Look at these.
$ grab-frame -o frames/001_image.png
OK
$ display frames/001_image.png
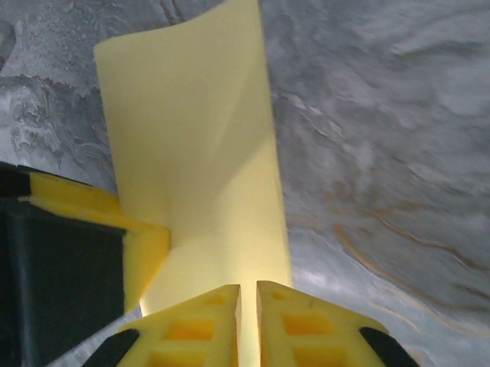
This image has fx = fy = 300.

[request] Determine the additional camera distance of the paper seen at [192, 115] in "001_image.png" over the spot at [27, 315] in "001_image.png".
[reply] approx. 43 mm
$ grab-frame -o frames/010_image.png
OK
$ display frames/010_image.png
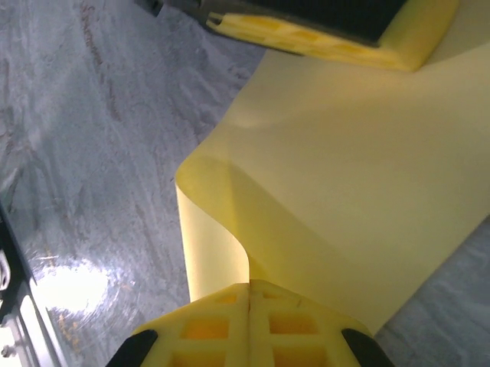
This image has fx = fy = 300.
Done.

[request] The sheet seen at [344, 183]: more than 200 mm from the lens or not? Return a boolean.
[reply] false
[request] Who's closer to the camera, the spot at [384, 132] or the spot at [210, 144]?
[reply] the spot at [384, 132]
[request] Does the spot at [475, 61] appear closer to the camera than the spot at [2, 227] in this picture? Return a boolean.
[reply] true
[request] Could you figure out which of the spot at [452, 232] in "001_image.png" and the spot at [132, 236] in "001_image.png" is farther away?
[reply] the spot at [132, 236] in "001_image.png"
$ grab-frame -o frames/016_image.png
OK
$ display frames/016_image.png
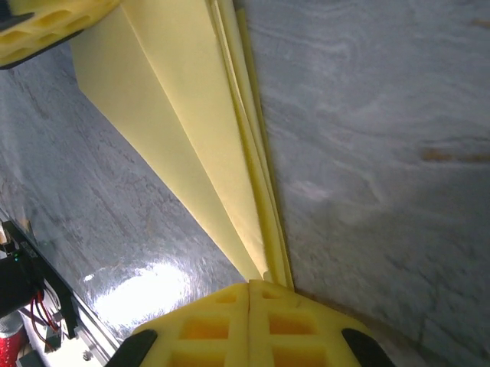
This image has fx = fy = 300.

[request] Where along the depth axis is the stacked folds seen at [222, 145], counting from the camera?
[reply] approx. 89 mm
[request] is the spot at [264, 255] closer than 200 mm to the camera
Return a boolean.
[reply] true
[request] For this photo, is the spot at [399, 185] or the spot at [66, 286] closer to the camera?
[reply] the spot at [399, 185]
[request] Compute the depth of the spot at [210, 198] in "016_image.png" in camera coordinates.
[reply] approx. 101 mm
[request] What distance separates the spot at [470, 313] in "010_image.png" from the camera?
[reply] approx. 81 mm
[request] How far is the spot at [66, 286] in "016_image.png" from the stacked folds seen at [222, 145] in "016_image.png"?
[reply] approx. 292 mm
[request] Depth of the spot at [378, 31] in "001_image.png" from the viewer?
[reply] approx. 91 mm
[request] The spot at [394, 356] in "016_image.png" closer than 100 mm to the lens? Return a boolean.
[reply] true
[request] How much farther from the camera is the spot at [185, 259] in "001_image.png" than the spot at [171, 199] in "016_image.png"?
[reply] 36 mm
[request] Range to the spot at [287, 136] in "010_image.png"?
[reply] approx. 119 mm
